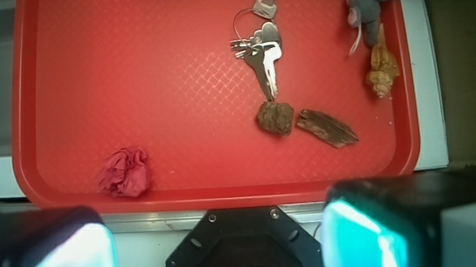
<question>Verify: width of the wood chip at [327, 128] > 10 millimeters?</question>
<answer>yes</answer>
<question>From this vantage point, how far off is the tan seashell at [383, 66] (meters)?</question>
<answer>0.281 meters</answer>
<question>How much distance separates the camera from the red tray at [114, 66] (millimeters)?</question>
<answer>307 millimeters</answer>
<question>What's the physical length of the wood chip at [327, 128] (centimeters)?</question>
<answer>6.5 centimeters</answer>
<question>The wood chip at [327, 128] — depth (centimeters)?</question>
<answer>28.7 centimeters</answer>
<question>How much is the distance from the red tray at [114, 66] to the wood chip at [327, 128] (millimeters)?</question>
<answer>231 millimeters</answer>
